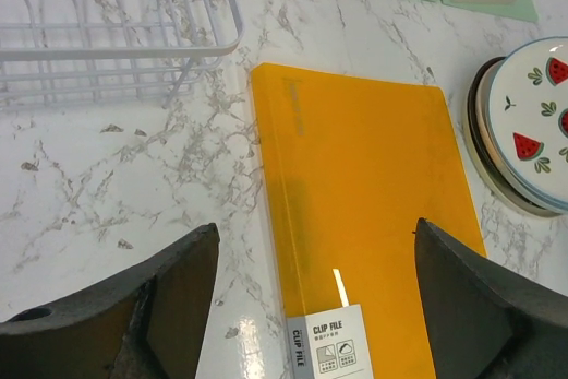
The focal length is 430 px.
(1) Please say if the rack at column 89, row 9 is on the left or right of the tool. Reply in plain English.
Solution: left
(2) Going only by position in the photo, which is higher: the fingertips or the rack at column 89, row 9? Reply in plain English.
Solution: In the photo, the rack at column 89, row 9 appears higher than the fingertips.
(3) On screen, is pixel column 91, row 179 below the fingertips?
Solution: no
